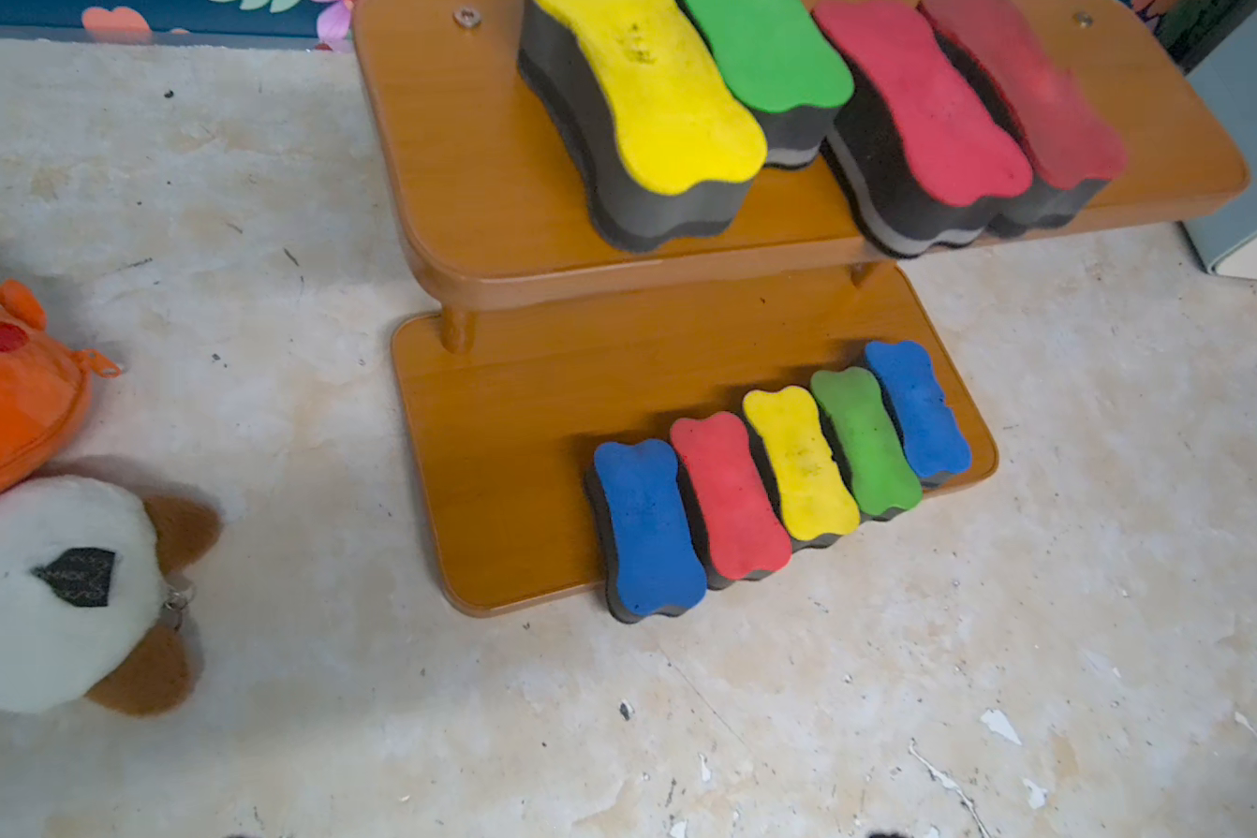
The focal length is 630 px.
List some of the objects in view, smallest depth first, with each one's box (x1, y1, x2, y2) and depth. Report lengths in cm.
- blue eraser: [589, 439, 707, 623]; 25.1 cm
- red eraser: [670, 411, 792, 581]; 26.2 cm
- yellow eraser: [743, 386, 861, 544]; 27.5 cm
- green eraser: [810, 366, 923, 520]; 28.7 cm
- blue eraser: [865, 341, 972, 488]; 30.2 cm

